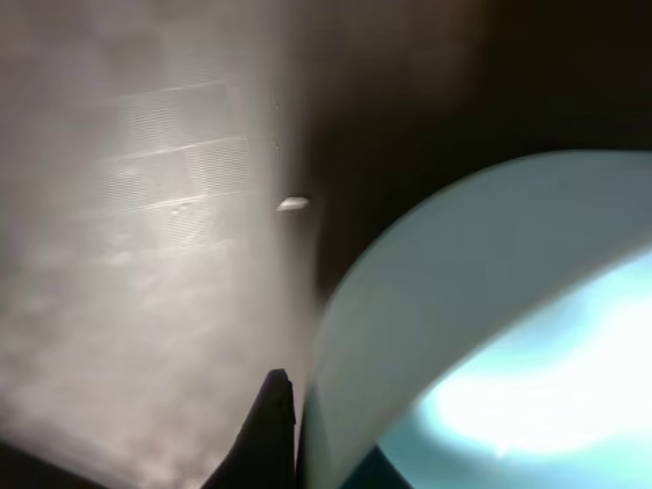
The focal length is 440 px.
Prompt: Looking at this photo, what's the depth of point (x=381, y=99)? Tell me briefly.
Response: From where the picture was taken, point (x=381, y=99) is about 94mm away.

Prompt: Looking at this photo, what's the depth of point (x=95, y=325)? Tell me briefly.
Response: The estimated depth of point (x=95, y=325) from the camera is 119mm.

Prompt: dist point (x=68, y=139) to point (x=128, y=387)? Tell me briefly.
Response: The Euclidean distance from point (x=68, y=139) to point (x=128, y=387) measures 74mm.

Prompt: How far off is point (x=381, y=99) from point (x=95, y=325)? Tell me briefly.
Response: Going straight from point (x=95, y=325) to point (x=381, y=99) covers 96mm.

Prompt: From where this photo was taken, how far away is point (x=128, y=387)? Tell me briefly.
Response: In this image, the depth of point (x=128, y=387) is roughly 129mm.

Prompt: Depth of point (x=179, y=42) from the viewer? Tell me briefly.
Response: Point (x=179, y=42) sits 88mm from the camera.

